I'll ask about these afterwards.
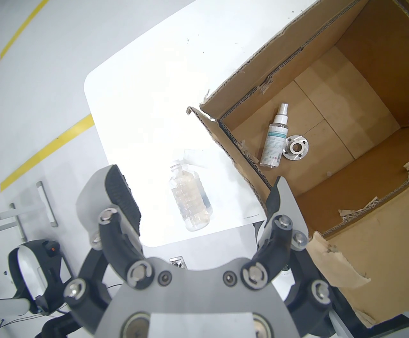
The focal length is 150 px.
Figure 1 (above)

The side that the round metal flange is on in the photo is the right.
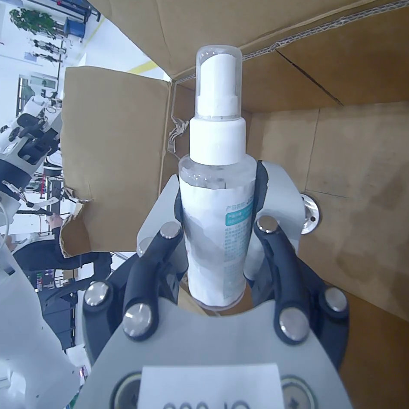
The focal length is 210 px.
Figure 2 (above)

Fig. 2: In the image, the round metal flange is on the right.
